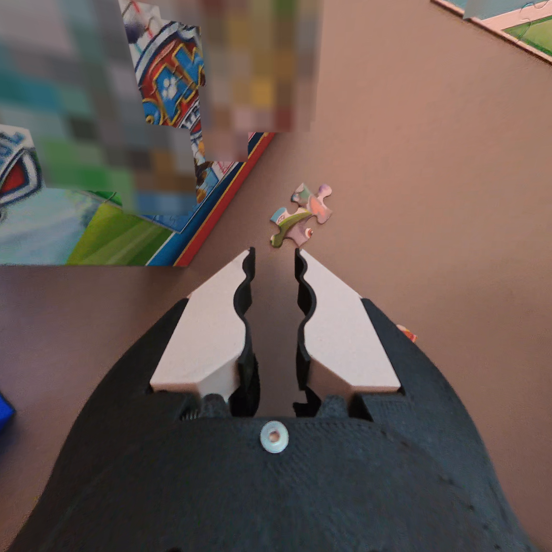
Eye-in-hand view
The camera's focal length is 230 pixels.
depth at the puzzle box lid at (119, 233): 11.2 cm
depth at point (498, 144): 16.3 cm
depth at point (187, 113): 10.2 cm
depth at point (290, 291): 18.9 cm
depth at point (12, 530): 23.7 cm
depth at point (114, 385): 6.3 cm
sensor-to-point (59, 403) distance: 22.4 cm
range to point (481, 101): 16.3 cm
